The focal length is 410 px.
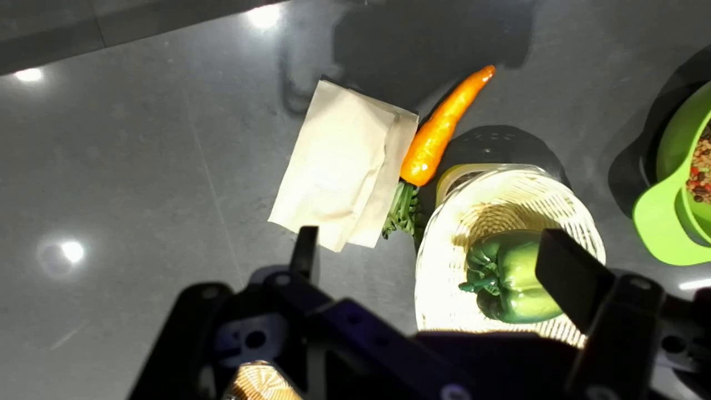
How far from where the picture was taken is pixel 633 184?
43.7cm

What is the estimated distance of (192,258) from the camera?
1.588 feet

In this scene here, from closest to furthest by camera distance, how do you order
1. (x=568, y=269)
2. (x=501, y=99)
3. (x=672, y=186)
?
(x=568, y=269) → (x=672, y=186) → (x=501, y=99)

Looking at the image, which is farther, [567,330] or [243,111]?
[243,111]

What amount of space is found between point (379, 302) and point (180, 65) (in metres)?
0.345

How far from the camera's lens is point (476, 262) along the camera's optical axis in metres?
0.363

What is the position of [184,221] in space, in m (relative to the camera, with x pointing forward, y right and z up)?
(0.474, -0.200, -0.025)

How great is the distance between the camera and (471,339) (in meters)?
0.095

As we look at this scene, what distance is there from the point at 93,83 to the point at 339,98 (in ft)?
0.881

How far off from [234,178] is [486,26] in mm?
310

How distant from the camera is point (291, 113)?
0.438 meters

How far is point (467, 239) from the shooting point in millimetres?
391

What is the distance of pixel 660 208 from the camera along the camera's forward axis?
0.359 m

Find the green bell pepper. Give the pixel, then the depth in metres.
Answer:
[514,283], 0.321 metres

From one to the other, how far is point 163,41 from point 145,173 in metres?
0.145

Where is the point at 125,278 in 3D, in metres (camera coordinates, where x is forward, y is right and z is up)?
(0.494, -0.279, -0.095)

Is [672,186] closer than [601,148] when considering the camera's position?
Yes

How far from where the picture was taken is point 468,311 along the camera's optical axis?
40.2cm
